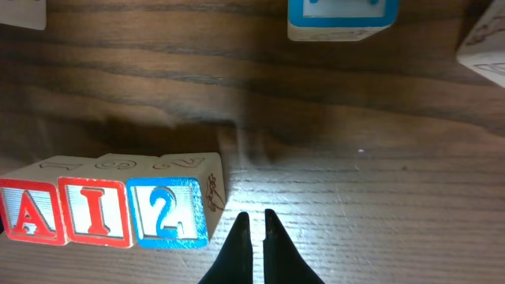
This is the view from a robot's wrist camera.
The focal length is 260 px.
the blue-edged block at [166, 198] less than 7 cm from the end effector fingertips Yes
